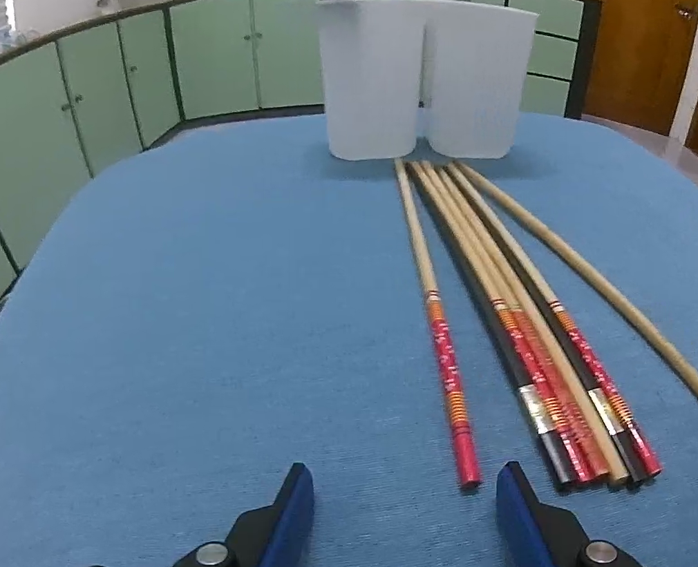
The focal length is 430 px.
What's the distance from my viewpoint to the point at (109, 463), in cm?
Approximately 12.9cm
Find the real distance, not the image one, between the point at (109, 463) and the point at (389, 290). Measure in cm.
Approximately 13.8cm
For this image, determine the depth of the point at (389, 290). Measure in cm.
Approximately 19.0cm
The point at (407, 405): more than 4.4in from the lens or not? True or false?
True
